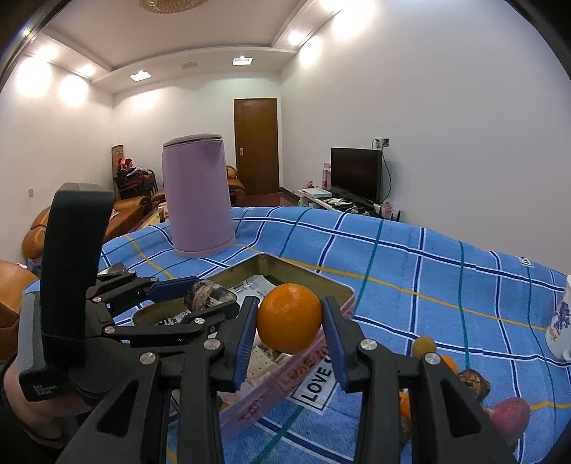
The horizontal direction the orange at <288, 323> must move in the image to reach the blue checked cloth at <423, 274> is right.
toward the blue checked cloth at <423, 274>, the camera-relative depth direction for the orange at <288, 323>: farther
